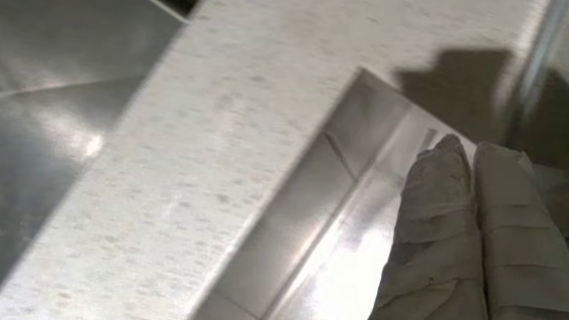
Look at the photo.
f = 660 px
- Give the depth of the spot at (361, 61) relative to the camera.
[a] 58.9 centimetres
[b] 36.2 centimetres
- [b]
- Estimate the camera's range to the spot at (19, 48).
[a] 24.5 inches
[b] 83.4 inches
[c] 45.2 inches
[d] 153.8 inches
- [a]
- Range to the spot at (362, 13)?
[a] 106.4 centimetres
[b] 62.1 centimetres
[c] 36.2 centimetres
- [c]
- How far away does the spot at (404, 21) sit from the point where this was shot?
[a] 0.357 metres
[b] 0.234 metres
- [a]
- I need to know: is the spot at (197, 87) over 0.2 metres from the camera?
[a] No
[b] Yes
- [b]
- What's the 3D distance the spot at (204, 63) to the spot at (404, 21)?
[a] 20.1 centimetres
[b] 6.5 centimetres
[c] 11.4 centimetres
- [c]
